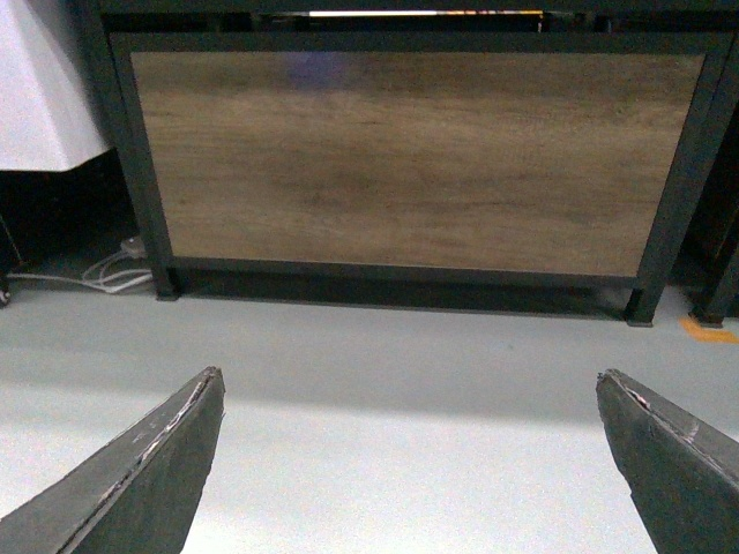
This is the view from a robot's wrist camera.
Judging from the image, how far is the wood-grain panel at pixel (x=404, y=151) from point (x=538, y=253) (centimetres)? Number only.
33.4
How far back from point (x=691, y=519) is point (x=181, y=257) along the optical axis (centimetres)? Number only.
94.6
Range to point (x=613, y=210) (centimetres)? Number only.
84.5
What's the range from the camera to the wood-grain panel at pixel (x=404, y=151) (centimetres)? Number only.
82.8
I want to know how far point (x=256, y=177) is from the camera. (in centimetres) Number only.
88.8
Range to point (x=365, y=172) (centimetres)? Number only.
85.7
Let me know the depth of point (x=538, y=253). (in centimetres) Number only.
90.7
